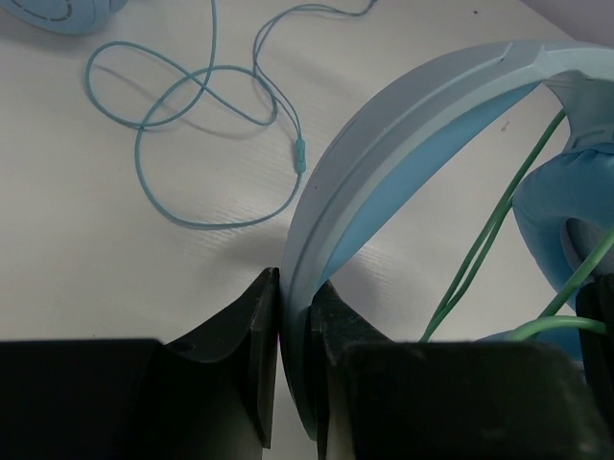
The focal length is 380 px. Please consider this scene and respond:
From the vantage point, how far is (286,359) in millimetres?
115

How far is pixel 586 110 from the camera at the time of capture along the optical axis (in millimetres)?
124

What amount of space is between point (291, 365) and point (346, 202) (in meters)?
0.05

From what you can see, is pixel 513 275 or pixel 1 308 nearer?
pixel 1 308

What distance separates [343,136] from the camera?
0.12m

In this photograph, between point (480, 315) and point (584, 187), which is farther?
point (480, 315)

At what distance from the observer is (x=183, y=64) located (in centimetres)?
27.1

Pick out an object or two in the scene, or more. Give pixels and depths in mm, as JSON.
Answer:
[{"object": "headband", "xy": [384, 144], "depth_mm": 99}, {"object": "padded cup", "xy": [556, 216], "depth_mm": 159}]

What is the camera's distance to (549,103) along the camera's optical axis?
17.09 inches

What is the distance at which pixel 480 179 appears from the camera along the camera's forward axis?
366 mm

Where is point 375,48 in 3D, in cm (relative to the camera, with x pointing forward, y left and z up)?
(34.7, -6.1, 17.4)

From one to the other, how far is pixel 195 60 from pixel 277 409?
0.835 feet

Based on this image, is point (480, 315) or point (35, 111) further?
point (480, 315)

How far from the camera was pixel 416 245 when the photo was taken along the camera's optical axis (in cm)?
32.0

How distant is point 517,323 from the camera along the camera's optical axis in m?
0.35

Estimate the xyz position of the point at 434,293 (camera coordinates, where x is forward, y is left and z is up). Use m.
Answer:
(0.317, -0.105, -0.049)

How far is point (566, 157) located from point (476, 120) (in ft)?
0.23

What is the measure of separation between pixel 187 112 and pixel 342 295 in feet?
0.57
